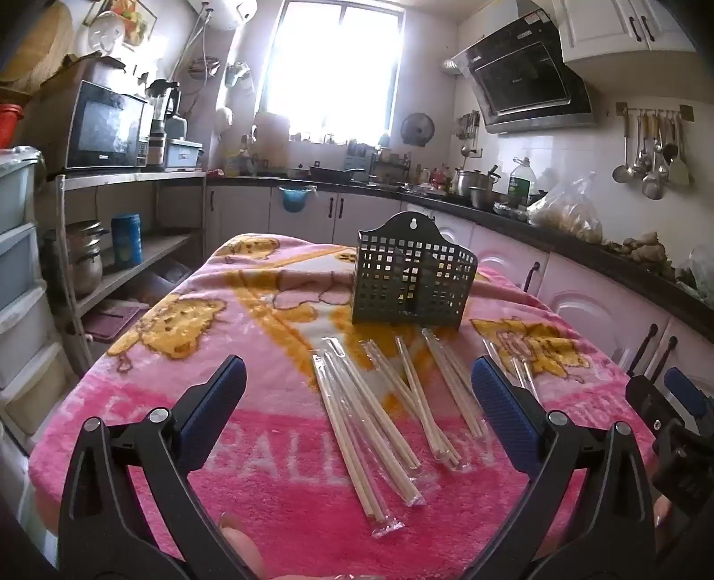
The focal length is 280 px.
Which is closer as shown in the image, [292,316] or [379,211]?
[292,316]

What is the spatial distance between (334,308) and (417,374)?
0.584 ft

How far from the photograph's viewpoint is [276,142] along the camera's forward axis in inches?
74.25

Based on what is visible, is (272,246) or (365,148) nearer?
(272,246)

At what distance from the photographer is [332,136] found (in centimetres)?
200.7

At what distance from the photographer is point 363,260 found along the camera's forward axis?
0.369m

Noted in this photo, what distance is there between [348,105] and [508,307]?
2.160m

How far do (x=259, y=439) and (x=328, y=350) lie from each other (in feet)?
0.497

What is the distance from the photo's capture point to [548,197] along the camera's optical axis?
66.1 cm

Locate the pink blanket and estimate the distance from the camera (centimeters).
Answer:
(277, 490), 14.6 centimeters

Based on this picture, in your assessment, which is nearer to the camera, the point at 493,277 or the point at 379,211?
the point at 493,277

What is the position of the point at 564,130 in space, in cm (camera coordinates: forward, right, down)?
(93.4, 105.8, -78.3)

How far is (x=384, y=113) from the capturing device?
6.657 ft

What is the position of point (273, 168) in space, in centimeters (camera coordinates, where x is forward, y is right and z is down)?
(193.1, -63.9, -89.4)

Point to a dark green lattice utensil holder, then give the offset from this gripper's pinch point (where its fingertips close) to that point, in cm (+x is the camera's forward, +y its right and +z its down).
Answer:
(412, 278), offset (26.1, 8.1, -4.3)

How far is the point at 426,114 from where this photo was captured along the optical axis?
198.3cm

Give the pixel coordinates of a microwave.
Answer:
(104, 127)

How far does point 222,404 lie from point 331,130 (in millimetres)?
2348

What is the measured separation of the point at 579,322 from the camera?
48.7cm

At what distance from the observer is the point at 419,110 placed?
6.458 ft
